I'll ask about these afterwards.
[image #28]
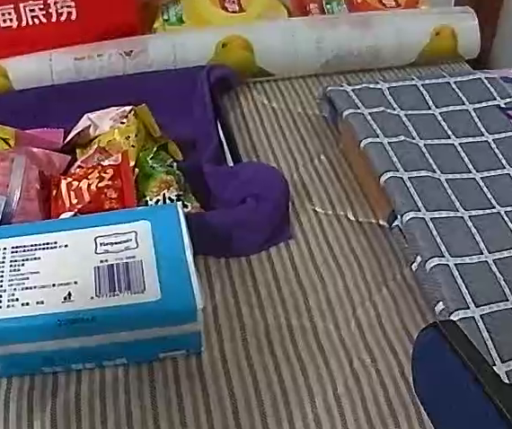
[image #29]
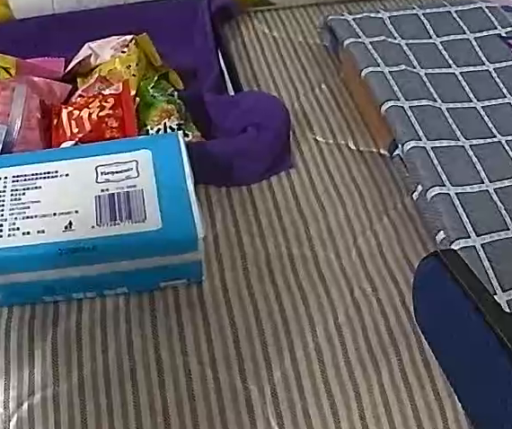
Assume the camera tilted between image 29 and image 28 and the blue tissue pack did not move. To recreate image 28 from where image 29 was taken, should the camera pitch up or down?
up
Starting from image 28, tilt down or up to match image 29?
down
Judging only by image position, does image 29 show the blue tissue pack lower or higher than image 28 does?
higher
